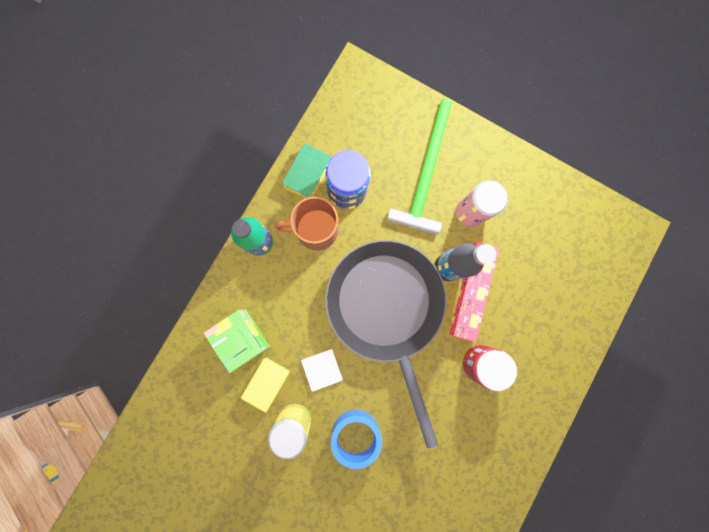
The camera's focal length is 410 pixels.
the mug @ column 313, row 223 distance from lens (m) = 0.866
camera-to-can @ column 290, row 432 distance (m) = 0.712
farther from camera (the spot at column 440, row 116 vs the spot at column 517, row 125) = spot at column 517, row 125
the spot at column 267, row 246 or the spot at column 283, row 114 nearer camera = spot at column 267, row 246
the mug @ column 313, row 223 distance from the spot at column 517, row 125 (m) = 1.208
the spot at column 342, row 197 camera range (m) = 0.776
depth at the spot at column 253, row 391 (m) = 0.804
